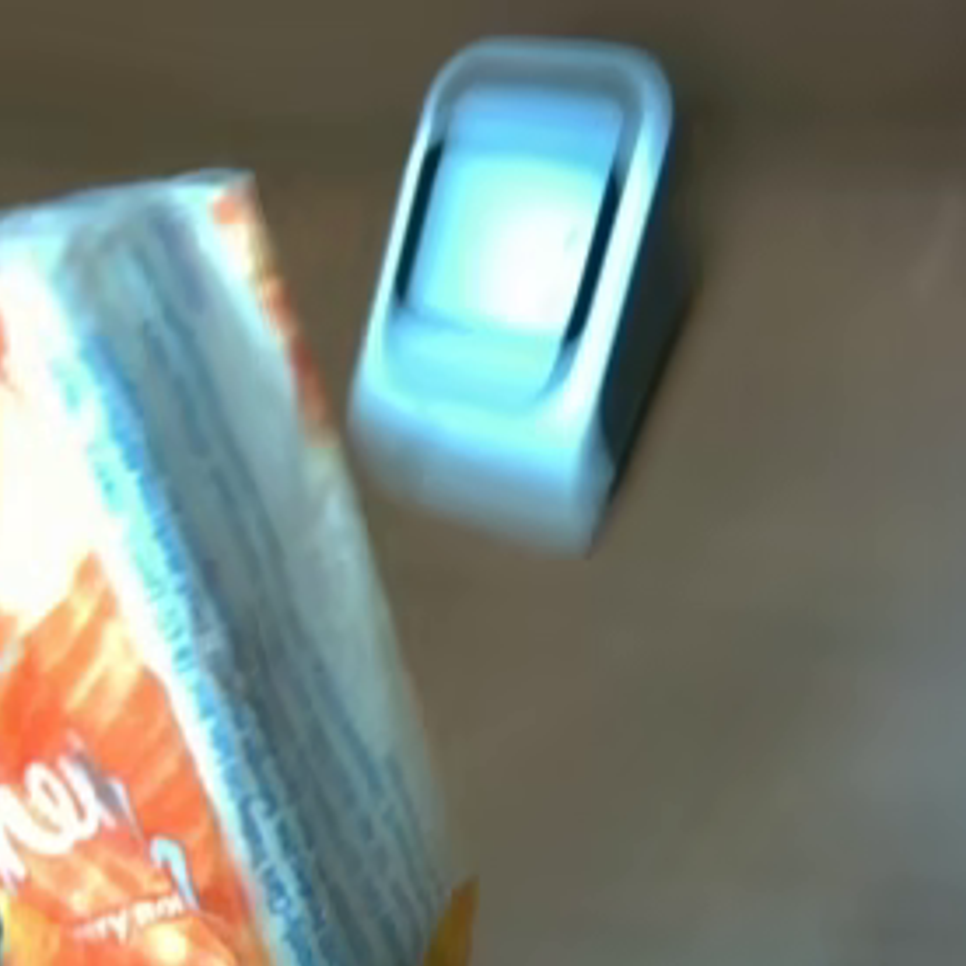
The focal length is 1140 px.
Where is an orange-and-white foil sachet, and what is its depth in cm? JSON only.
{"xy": [124, 617], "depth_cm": 8.0}
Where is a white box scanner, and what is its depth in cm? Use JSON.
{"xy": [533, 285], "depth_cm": 36.1}
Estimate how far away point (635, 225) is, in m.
0.34
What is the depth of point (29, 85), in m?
0.58
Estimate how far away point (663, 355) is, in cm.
41.0
